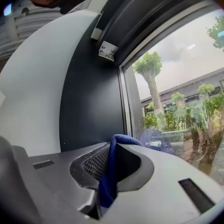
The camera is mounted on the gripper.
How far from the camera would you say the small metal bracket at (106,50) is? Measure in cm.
13 cm
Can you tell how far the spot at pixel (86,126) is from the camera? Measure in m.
0.10 m
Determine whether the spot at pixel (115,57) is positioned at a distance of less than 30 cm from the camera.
yes
